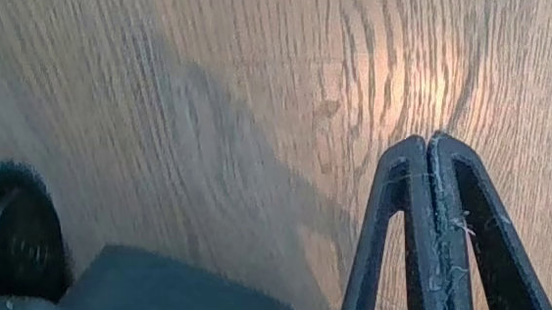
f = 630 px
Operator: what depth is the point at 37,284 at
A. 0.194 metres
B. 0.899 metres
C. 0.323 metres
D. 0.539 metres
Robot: D
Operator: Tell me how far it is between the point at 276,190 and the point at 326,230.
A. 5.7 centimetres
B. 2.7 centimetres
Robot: A
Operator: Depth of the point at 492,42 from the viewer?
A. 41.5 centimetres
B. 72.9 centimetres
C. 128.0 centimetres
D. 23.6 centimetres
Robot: A
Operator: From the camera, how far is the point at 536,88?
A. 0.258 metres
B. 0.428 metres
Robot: B
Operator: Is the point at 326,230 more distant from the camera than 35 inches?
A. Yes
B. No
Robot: B
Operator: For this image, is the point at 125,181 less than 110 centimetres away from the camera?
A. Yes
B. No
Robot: A
